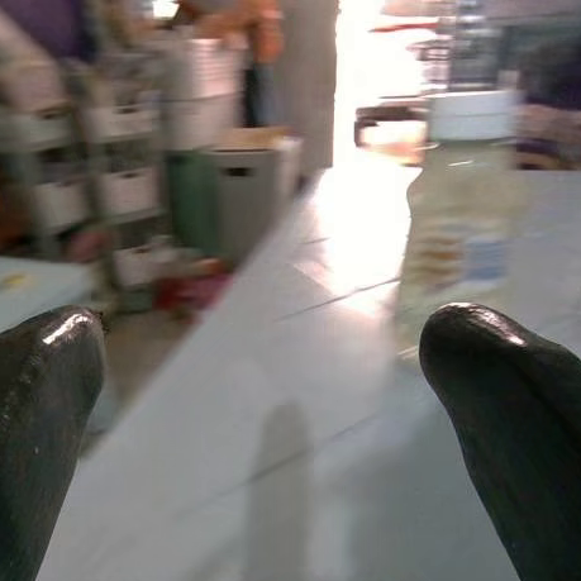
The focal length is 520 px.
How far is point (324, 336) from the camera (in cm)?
31.9
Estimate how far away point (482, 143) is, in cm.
23.9
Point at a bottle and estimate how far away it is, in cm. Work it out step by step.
Location: (465, 199)
Edge pixels: (411, 219), (513, 229)
Size in the image = √((513 − 411)² + (229 − 219)²) = 102 px
Actual size ≈ 5.0 cm
Distance = focal length × actual size ÷ size in the image = 520 × 5.0 ÷ 102 = 25.5 cm
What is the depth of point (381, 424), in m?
0.241
